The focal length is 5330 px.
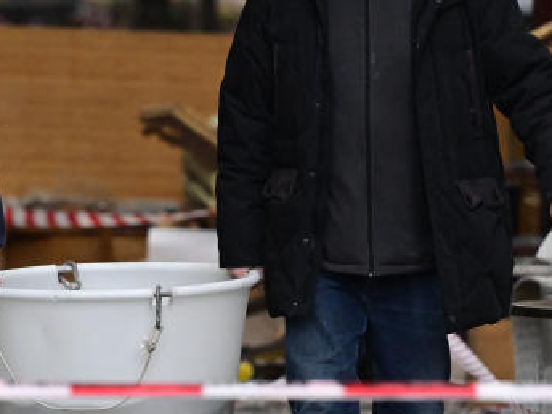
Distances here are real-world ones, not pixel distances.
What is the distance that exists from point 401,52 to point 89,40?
15.5m

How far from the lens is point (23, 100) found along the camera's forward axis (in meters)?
28.2

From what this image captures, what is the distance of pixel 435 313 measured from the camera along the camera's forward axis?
13.3 meters

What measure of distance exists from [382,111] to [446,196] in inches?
11.5

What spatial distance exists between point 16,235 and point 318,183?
36.9ft

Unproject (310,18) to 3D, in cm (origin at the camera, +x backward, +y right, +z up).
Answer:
(-1324, 9, 47)

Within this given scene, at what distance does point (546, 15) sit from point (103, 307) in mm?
13083

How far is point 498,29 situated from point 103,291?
1.18 metres

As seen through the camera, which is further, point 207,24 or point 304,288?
point 207,24

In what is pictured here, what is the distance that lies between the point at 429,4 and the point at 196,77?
15585 millimetres

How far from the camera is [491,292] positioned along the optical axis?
13033mm

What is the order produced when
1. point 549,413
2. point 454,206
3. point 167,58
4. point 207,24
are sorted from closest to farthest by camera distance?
1. point 454,206
2. point 549,413
3. point 167,58
4. point 207,24

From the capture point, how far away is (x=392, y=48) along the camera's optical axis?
1313 cm

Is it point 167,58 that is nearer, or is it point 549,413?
point 549,413

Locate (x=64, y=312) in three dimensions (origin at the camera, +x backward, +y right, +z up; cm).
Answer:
(-1298, -51, -26)

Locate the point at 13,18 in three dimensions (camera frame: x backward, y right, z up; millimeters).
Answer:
(-69806, -3435, 2469)

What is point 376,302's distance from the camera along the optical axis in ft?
43.8

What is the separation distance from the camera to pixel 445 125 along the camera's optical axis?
13052 mm

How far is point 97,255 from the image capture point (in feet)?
79.7

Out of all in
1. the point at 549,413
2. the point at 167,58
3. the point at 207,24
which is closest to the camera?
the point at 549,413

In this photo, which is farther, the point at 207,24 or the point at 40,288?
the point at 207,24

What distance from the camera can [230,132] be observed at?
1337 cm

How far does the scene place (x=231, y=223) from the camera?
13.3 m
